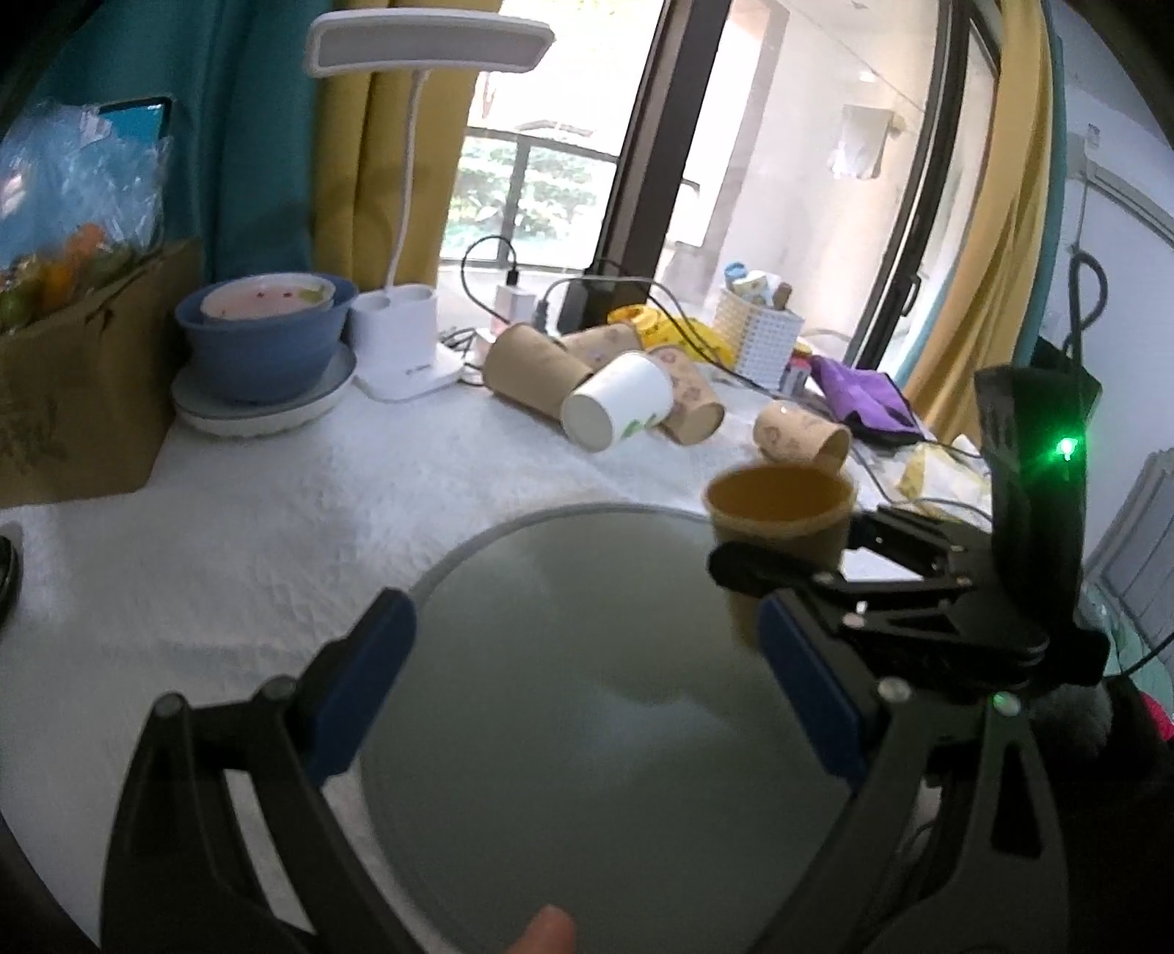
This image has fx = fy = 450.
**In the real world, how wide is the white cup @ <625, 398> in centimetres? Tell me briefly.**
5.9 centimeters wide.

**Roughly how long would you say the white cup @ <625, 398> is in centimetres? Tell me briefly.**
Best guess, 10.0 centimeters.

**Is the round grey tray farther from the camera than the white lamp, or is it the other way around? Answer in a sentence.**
It would be the white lamp.

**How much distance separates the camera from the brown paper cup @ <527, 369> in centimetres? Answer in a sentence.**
It's 37.4 centimeters away.

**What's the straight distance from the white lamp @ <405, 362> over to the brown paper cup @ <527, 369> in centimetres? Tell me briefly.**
Roughly 12.0 centimeters.

